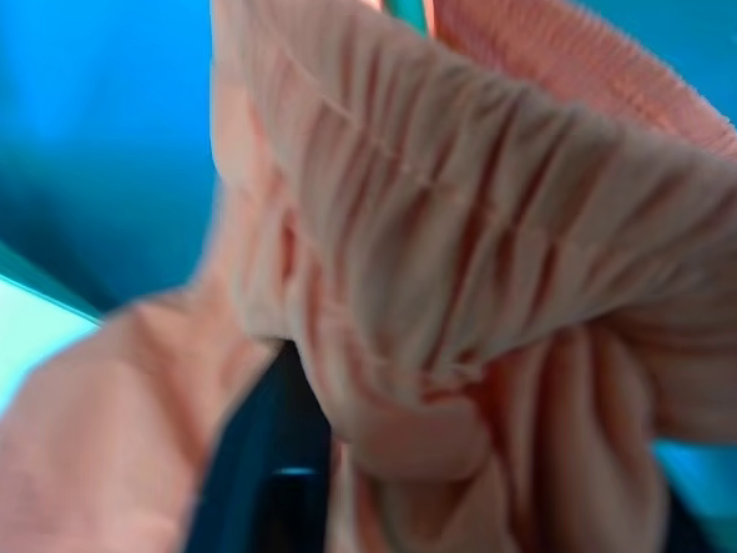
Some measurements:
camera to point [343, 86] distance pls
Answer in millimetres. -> 67
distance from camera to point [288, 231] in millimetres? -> 74
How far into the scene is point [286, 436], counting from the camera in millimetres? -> 64
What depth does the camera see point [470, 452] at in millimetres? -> 63
